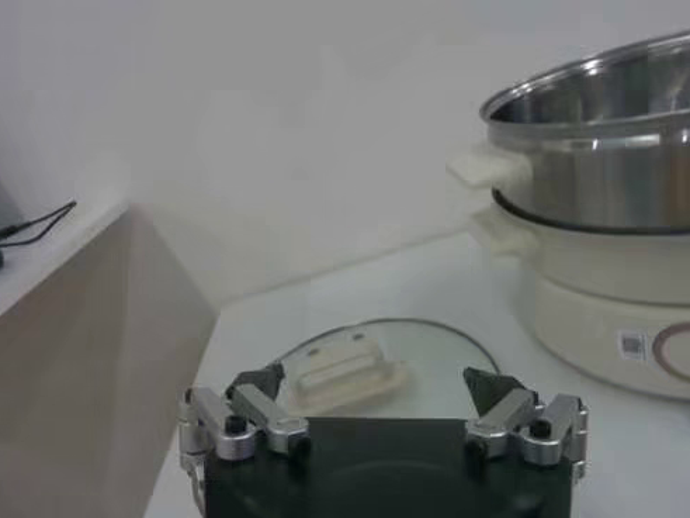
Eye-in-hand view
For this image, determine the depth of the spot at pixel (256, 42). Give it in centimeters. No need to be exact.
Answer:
~59 cm
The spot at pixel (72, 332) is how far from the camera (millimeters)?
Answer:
~739 mm
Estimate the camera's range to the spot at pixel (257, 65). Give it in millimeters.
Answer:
~602 mm
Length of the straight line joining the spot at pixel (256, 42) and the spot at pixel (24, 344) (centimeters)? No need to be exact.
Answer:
~59 cm
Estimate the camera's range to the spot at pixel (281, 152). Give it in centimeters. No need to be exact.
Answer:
~65 cm
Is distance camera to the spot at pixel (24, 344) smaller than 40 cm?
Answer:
no
